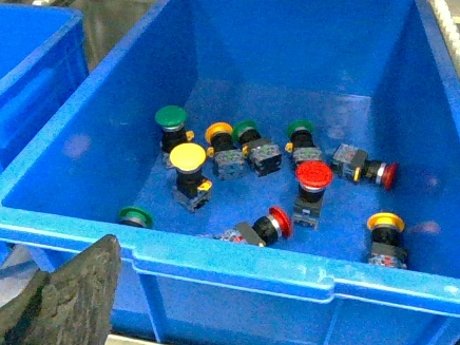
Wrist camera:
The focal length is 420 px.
Query: Nudging the red button at (313, 176) sideways with fingers on its right side in the camera's view: toward the gripper or away from the gripper?
Result: Toward the gripper.
Query: If the red button at (313, 176) were slid straight toward the yellow button at (187, 156), would it move right or left across the image?
Result: Left.
